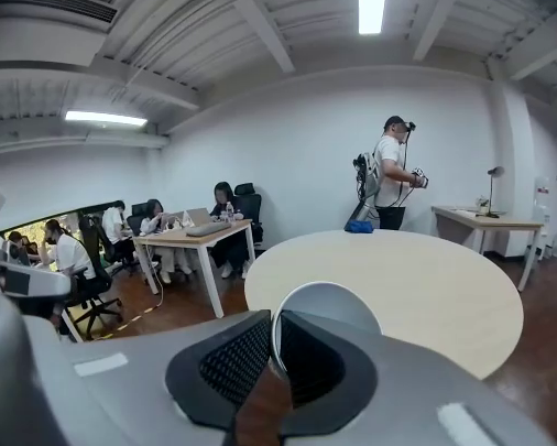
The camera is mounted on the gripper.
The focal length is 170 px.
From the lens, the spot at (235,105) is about 210.4 centimeters away.
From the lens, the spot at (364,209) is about 128.6 centimeters away.
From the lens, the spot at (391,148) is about 103.2 centimeters away.
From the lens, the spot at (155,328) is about 106.7 centimeters away.
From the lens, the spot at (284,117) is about 191.6 centimeters away.
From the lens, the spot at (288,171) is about 206.4 centimeters away.
